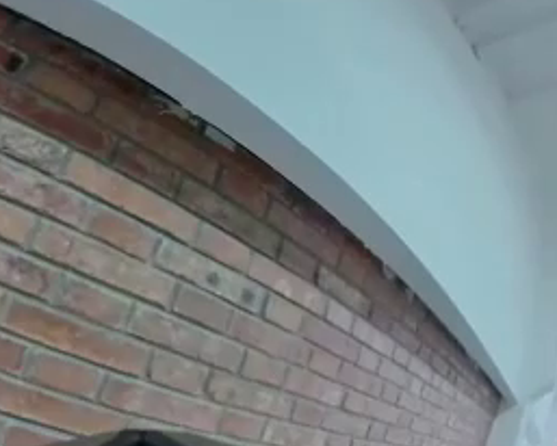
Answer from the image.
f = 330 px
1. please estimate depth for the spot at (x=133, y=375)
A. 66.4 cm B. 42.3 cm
B. 42.3 cm
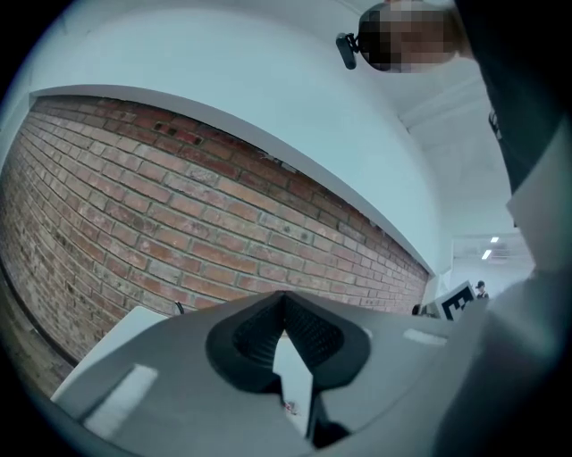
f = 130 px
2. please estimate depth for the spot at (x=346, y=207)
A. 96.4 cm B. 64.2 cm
B. 64.2 cm
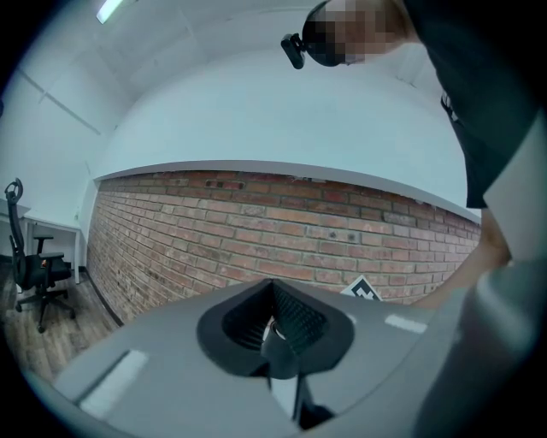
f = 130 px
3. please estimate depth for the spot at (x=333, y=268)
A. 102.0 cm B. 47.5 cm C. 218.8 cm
B. 47.5 cm
